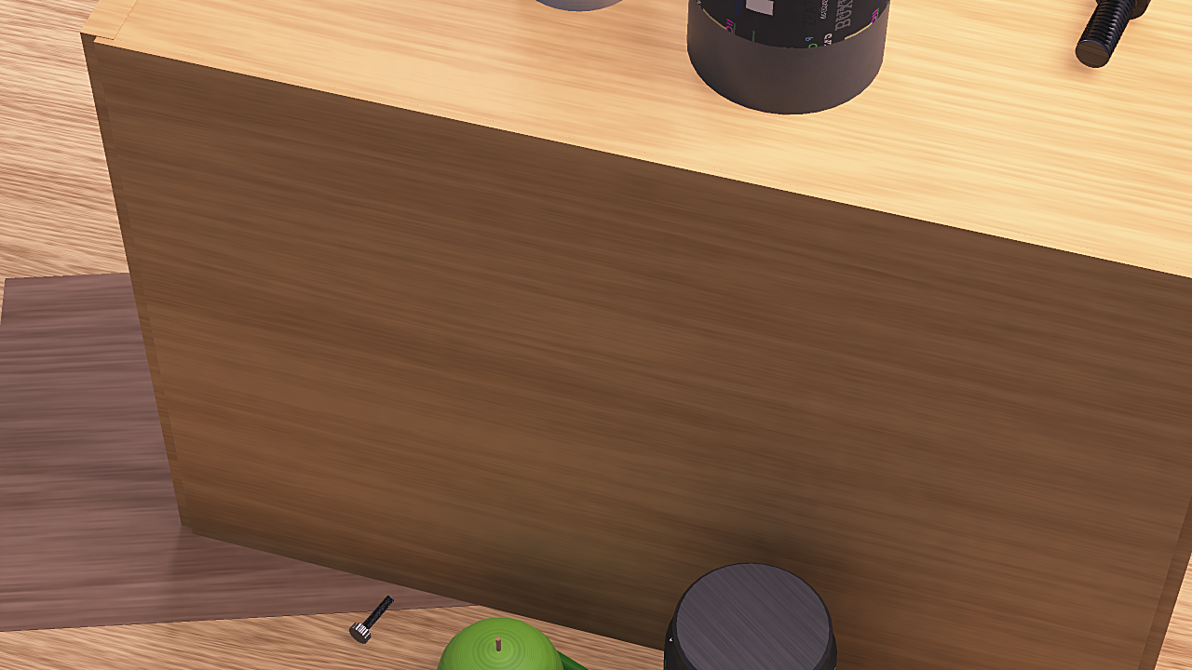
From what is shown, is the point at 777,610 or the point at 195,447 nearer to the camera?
the point at 777,610

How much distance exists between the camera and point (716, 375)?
3.920 ft

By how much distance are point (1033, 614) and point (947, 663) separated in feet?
0.23

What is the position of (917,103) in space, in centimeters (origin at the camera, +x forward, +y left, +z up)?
(112.1, -14.0, 10.1)

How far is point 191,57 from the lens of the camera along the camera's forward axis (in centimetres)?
113.7

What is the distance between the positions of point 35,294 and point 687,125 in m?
0.58

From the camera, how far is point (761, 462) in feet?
4.05

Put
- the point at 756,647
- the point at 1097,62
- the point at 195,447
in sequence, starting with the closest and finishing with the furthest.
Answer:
the point at 1097,62 → the point at 756,647 → the point at 195,447

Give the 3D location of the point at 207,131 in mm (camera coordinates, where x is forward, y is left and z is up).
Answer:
(1168, 177, 93)

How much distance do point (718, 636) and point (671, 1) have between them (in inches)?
11.92

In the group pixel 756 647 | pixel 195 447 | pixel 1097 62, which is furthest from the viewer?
pixel 195 447

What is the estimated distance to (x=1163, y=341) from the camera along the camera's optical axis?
3.578ft

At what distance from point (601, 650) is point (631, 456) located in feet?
0.55

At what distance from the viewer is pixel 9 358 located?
1.51 meters

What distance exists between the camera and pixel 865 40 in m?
1.10

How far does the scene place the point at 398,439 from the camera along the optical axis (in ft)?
4.29

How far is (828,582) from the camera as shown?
129.4 cm

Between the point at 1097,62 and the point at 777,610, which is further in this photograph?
the point at 777,610

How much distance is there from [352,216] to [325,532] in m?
0.27

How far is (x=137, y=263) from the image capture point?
1.26 meters

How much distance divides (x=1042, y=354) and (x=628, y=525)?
274 mm

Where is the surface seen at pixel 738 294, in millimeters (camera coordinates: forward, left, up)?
(1147, -64, 18)

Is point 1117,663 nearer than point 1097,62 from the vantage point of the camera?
No
